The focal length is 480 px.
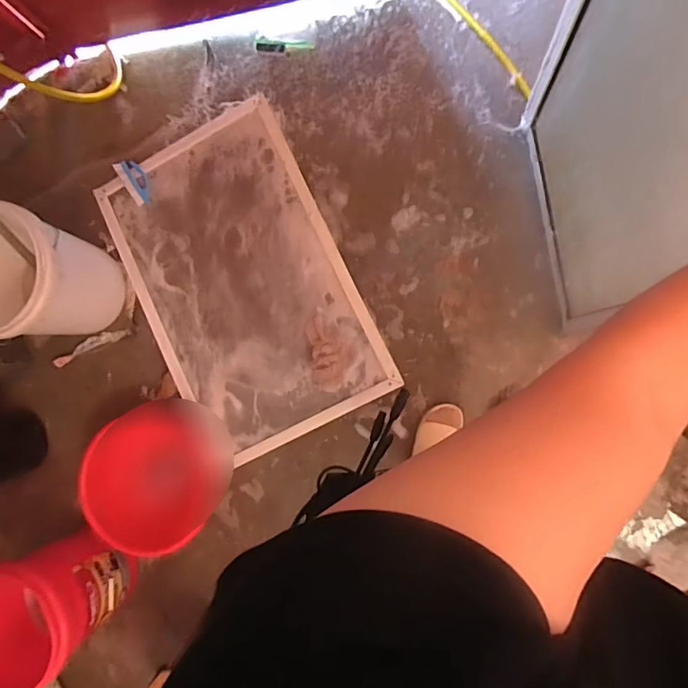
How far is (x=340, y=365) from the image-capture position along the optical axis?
130.1 centimetres

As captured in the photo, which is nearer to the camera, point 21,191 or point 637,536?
point 637,536

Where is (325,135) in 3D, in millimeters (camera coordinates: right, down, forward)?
(-51, -566, 1314)

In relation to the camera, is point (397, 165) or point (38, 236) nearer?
point (38, 236)

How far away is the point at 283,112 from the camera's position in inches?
52.38

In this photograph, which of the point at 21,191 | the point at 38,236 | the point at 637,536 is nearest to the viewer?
the point at 38,236

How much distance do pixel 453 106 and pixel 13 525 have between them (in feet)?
5.415

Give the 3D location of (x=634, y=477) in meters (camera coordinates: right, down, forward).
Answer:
(0.145, 0.067, 0.242)

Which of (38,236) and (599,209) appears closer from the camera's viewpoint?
(599,209)

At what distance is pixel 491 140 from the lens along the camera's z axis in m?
1.293

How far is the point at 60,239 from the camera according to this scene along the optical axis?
3.614ft

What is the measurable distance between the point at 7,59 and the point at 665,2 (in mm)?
1396

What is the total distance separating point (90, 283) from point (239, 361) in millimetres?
418

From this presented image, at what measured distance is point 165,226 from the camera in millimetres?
1349

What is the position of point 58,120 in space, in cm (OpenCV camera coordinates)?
(-79.5, -62.3, 135.1)

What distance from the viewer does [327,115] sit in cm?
131.9

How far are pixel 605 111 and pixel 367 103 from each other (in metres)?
0.669

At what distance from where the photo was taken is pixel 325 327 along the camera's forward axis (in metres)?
1.312

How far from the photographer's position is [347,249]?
1309 millimetres

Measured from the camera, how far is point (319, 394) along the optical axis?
131.5cm

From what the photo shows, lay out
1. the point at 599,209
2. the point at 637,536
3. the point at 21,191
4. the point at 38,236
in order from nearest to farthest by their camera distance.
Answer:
1. the point at 599,209
2. the point at 38,236
3. the point at 637,536
4. the point at 21,191

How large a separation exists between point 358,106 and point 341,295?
513mm

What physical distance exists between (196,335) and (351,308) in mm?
438
